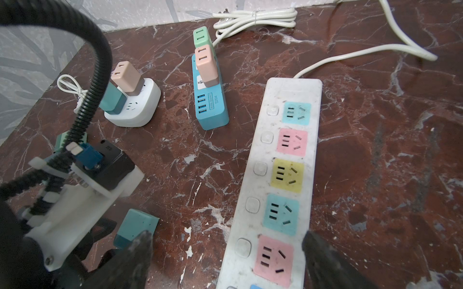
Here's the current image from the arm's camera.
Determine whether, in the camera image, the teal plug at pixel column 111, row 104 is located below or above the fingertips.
Above.

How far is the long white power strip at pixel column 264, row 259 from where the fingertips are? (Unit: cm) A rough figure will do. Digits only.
10

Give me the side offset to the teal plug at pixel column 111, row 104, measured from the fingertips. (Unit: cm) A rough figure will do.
left 20

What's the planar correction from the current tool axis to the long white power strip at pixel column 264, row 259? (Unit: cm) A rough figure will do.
right 4; down 8

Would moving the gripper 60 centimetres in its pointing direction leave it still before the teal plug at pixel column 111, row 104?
No.

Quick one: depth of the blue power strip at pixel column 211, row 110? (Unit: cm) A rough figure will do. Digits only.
26

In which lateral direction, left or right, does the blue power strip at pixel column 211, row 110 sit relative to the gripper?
left

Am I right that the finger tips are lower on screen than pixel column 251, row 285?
No.

